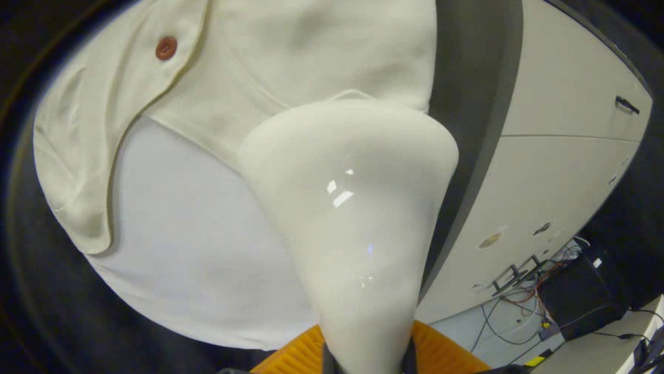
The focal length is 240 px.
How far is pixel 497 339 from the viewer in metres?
0.23

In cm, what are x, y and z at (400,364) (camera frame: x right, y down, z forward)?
(2.8, 9.3, 8.0)

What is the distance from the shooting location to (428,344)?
8.7 cm

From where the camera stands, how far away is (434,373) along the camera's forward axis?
6.1 centimetres

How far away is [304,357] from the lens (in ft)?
0.28

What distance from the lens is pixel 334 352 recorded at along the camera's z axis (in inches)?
3.49

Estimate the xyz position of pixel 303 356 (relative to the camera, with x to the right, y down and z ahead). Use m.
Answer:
(-0.018, 0.089, 0.087)

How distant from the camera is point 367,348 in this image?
0.271 ft

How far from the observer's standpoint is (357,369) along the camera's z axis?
79mm

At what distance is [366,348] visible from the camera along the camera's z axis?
8.3cm

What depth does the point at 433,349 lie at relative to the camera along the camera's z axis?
8.0 cm
